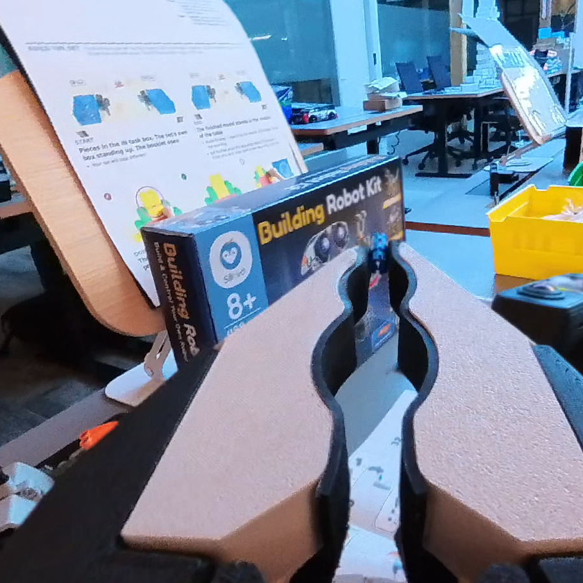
Q: the depth at the point at [162, 294]? Use a full sentence.
A: The distance between the lens and the point at [162, 294] is 0.440 metres.
Q: Between the point at [366, 278] and the point at [290, 248], how much farther out is the latter? Use a full sentence.
A: The point at [290, 248] is farther from the camera than the point at [366, 278] by 0.349 metres.
Q: is the camera less than 0.2 metres away from the point at [206, 83]
A: no
Q: For this image, determine the depth of the point at [346, 367]. Use a full sentence.
A: Measured from the camera, the point at [346, 367] is 0.106 metres away.
Q: farther from camera: the point at [579, 22] or the point at [514, 102]? Use a full sentence.
A: Of the point at [579, 22] and the point at [514, 102], the more remote from the camera is the point at [579, 22].
Q: So how far is the point at [162, 294] from the point at [366, 278]? Use a full sentence.
A: The distance from the point at [162, 294] to the point at [366, 278] is 0.337 metres.
